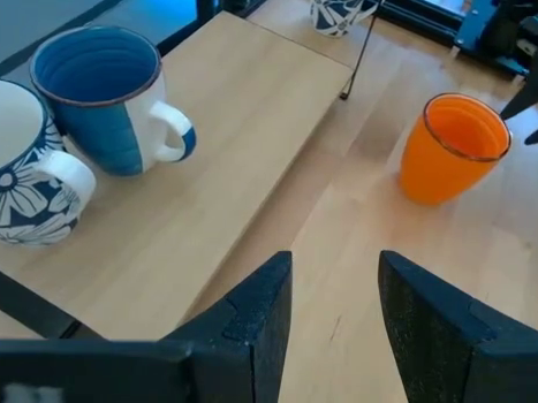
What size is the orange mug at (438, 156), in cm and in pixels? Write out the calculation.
Real span ≈ 12.2 cm
Edge pixels: (403, 192), (487, 107)
Apparent span = √((487 − 403)² + (192 − 107)²) = 120 px
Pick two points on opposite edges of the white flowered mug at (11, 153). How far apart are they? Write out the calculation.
Real span ≈ 10.9 cm
Edge pixels: (11, 82), (11, 242)
Apparent span = 242 − 82 = 160 px
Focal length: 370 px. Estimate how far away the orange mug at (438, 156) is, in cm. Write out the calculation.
Distance from the camera = focal length × real span ÷ apparent span = 370 × 12.2 ÷ 120 = 37.6 cm
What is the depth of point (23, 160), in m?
0.21
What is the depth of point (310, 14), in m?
0.57
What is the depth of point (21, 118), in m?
0.24
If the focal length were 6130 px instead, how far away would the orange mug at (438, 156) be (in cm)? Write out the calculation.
Distance from the camera = focal length × real span ÷ apparent span = 6130 × 12.2 ÷ 120 = 623.2 cm
